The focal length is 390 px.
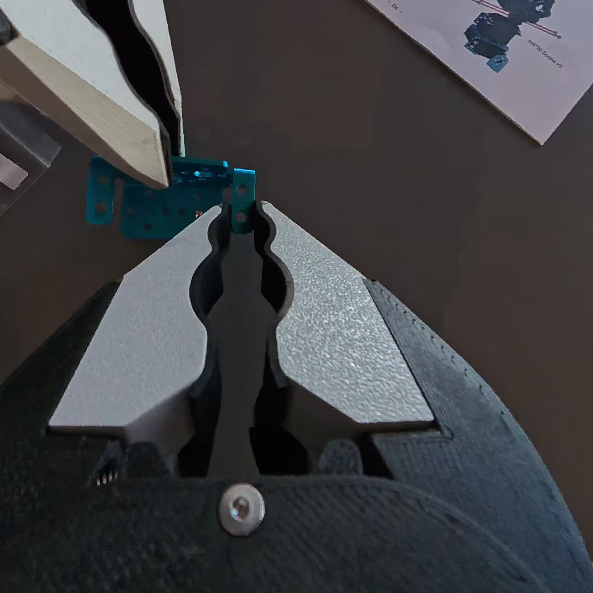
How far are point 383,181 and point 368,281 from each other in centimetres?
10.5

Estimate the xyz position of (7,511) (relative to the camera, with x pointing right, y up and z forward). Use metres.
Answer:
(-0.041, -0.029, 0.054)

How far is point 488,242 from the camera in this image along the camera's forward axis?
7.68 inches

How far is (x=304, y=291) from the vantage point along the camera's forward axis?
0.094m

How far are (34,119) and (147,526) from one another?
182 mm

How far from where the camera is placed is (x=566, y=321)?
20.0 centimetres

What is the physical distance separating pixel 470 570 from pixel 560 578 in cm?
1.3

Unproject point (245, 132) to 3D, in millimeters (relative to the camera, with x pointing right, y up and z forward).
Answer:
(-26, 82, 174)

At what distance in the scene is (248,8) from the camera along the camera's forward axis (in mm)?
178

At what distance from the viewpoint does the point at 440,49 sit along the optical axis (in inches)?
7.77

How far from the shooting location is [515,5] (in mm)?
208

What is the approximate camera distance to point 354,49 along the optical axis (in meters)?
0.188

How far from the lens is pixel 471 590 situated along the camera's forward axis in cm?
5.2

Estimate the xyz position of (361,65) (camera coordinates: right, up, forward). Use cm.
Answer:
(3.3, 12.2, 18.9)

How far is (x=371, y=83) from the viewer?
189mm
